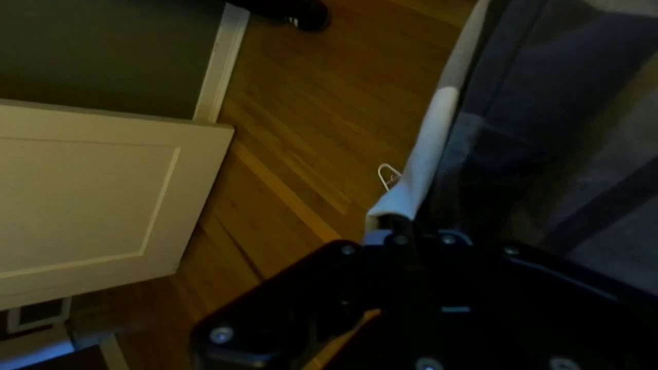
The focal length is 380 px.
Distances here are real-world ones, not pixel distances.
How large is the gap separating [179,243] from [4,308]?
29.67 inches

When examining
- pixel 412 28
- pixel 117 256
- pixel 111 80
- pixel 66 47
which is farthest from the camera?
pixel 117 256

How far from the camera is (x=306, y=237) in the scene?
1.433 meters

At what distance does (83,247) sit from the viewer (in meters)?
1.656

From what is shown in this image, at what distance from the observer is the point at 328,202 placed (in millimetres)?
1339

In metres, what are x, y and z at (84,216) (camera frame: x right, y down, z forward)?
(-1.007, 0.120, 1.536)

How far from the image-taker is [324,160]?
4.411 ft

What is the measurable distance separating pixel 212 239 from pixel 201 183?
309 millimetres

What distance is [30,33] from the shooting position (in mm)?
1188

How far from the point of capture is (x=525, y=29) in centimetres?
19.6

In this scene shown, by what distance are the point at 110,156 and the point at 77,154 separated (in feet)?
0.352

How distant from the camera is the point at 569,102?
211 millimetres

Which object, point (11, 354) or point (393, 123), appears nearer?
point (393, 123)

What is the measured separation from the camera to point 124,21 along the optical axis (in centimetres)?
133.7

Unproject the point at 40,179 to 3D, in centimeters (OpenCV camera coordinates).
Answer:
(-100.3, -2.6, 130.3)

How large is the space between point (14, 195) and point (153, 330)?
1.563 m

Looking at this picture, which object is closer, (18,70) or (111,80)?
(18,70)
